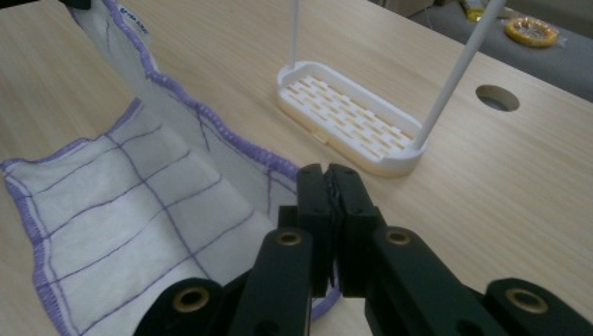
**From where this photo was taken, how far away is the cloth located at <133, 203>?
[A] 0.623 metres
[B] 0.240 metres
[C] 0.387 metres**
[B]

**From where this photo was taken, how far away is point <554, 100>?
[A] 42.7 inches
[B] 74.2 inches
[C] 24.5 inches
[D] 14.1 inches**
[D]

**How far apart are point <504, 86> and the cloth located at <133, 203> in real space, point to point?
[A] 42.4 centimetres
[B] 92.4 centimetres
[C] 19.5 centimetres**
[A]

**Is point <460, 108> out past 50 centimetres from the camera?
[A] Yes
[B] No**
[B]

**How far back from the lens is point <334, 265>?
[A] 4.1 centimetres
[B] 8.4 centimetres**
[B]

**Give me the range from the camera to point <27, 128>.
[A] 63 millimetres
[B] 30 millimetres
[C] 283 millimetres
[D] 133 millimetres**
[C]

